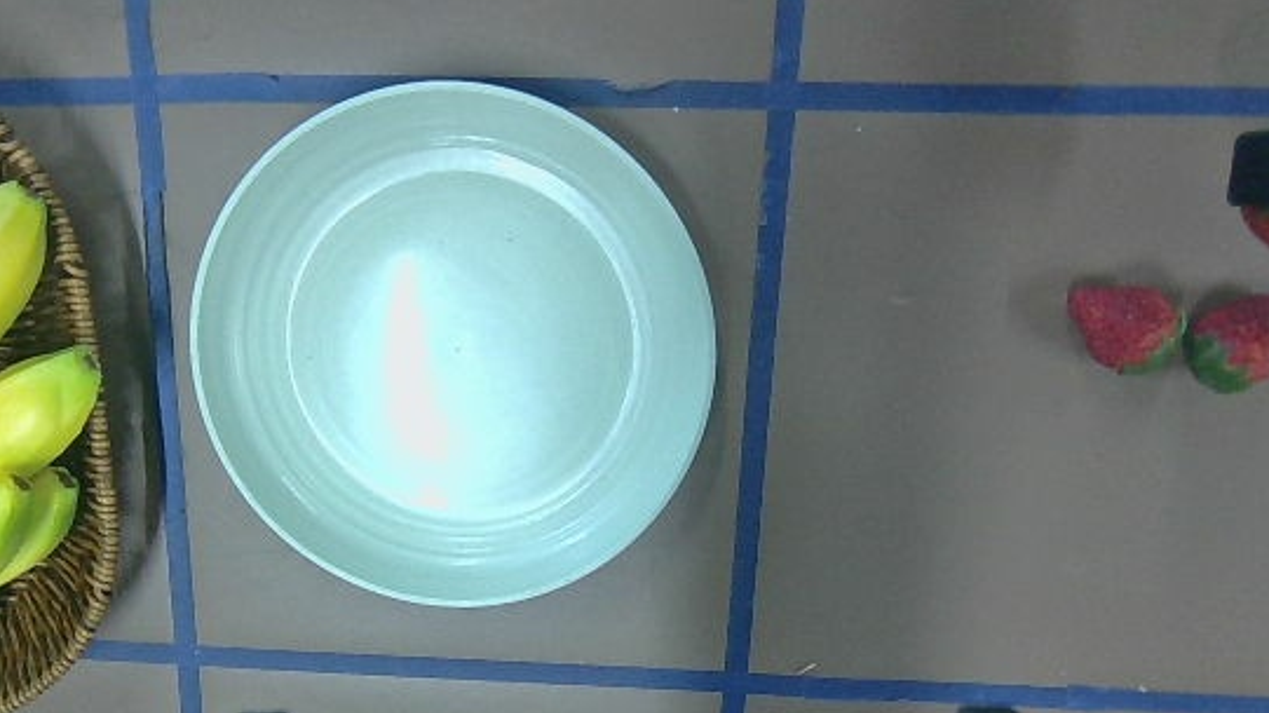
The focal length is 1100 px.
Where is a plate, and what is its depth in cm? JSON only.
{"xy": [453, 334], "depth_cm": 42.6}
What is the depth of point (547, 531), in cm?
43.7
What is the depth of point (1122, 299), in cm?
39.2
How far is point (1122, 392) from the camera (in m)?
0.42
